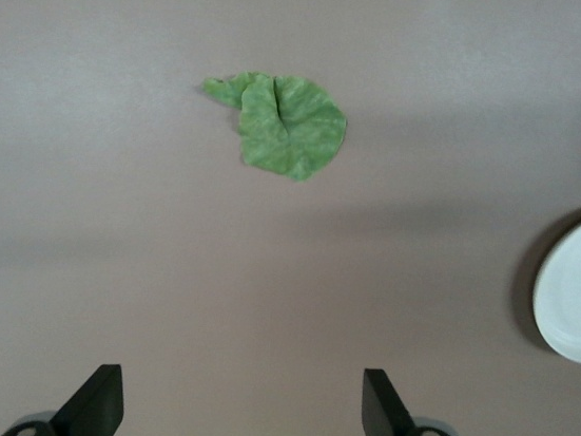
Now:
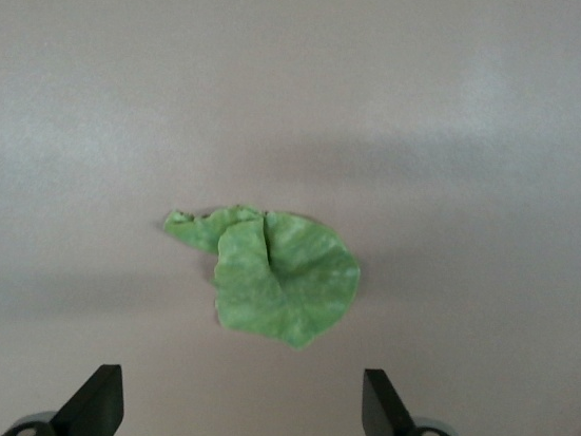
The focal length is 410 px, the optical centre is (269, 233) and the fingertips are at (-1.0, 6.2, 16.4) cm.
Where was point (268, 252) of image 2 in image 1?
[277, 105]
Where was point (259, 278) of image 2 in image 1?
[271, 123]
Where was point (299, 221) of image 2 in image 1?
[300, 79]
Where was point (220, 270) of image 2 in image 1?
[243, 118]
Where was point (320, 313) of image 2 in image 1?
[316, 152]
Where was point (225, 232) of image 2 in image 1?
[246, 89]
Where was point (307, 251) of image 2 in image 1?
[306, 105]
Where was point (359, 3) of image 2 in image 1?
out of view
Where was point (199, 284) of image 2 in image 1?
[229, 133]
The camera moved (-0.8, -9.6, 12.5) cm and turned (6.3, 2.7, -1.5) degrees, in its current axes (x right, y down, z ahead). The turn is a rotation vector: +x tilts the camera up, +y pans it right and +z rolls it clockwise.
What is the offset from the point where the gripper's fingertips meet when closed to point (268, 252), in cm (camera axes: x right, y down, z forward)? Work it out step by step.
In image 1: (277, 105)
Lens distortion: small
Without the rotation = (277, 105) rotated by (-6.3, -2.7, 1.5) degrees = (260, 153)
Parallax in y = 153 - 252 = -99 px
Pixels from centre = 153 - 233 = -80 px
Depth = (focal length * move down - pixels from centre * move ahead) / parallax = (410 * (-9.6) - (-80) * 12.5) / (-99) = (-3936 - (-1000)) / (-99) = -2936 / (-99) = 29.7 cm
Right of the camera = (x - centre x) * depth / focal length = (268 - 269) * 29.7 / 410 = -0.1 cm
Down from the camera = (y - centre y) * depth / focal length = (252 - 233) * 29.7 / 410 = 1.4 cm
Offset = (right, down, depth) - fingertips = (-0.1, 1.4, 29.7) - (-1.0, 6.2, 16.4) = (0.9, -4.8, 13.3) cm
Between the fingers? no
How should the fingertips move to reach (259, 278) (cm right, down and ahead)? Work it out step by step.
In image 1: (271, 123)
Lens distortion: small
Without the rotation = (271, 123) rotated by (-6.3, -2.7, 1.5) degrees = (254, 170)
Parallax in y = 170 - 278 = -108 px
Pixels from centre = 170 - 233 = -63 px
Depth = (focal length * move down - pixels from centre * move ahead) / parallax = (410 * (-9.6) - (-63) * 12.5) / (-108) = (-3936 - (-787.5)) / (-108) = -3148.5 / (-108) = 29.2 cm
Right of the camera = (x - centre x) * depth / focal length = (259 - 269) * 29.2 / 410 = -0.7 cm
Down from the camera = (y - centre y) * depth / focal length = (278 - 233) * 29.2 / 410 = 3.2 cm
Offset = (right, down, depth) - fingertips = (-0.7, 3.2, 29.2) - (-1.0, 6.2, 16.4) = (0.3, -3.0, 12.8) cm
Between the fingers? no
